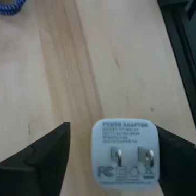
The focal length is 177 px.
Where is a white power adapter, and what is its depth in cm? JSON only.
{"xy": [124, 154], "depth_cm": 9.2}
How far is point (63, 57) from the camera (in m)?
0.140
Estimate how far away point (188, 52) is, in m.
0.140
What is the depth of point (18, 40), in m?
0.139
